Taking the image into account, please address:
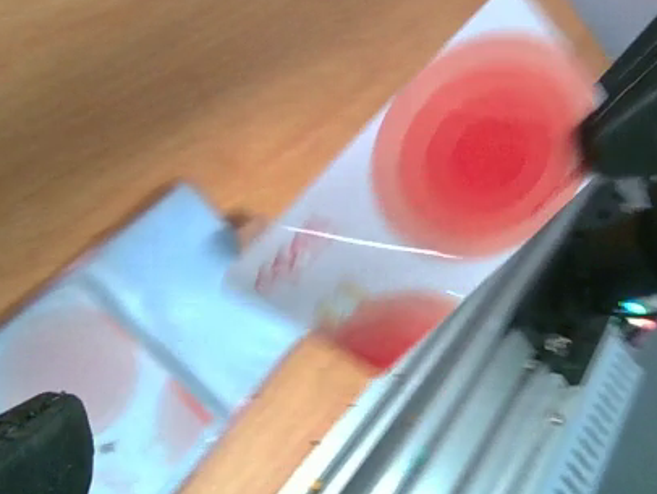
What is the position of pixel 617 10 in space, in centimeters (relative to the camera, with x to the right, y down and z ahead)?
(31.0, -25.3, 64.0)

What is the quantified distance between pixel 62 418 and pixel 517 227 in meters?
0.10

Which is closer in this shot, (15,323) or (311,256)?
(311,256)

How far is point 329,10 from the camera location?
1.406ft

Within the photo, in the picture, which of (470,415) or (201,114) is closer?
(201,114)

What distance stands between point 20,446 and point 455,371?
0.33 m

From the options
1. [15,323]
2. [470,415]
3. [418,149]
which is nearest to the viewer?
[418,149]

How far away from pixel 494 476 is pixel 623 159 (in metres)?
0.29

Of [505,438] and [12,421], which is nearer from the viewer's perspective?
[12,421]

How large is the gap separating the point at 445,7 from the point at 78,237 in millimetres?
352

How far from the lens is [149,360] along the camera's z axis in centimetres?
28.4

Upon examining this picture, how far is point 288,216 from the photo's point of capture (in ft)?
0.43

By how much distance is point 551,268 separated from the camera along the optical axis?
0.45 meters

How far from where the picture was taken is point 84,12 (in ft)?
1.08

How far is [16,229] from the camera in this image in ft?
0.92

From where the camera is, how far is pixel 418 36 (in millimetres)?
472

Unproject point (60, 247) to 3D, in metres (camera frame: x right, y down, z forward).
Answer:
(-0.117, 0.000, 0.289)

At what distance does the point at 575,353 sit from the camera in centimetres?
43.1

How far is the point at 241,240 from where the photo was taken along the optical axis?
337 mm

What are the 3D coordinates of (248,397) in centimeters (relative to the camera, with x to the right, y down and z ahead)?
(-3.7, 7.0, 30.3)

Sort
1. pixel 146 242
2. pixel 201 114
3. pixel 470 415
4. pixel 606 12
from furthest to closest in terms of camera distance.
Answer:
1. pixel 606 12
2. pixel 470 415
3. pixel 201 114
4. pixel 146 242

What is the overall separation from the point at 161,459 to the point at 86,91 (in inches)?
6.97

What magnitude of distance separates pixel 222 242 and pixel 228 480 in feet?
0.36
